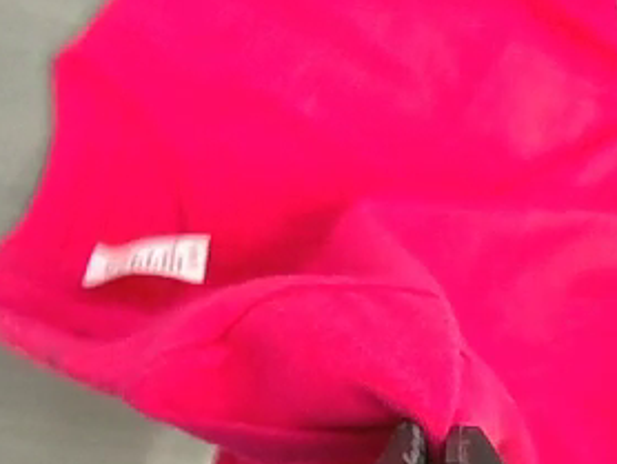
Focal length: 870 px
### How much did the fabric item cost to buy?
can't tell from the photo

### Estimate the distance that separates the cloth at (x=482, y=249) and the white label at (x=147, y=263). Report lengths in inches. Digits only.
5.8

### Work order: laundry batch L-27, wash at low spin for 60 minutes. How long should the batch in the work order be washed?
60 minutes

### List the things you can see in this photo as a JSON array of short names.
["pink cloth", "white label", "dark gripper tips", "grey surface"]

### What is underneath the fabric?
a grey surface

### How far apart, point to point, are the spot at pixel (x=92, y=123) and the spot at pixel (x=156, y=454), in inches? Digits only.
5.2

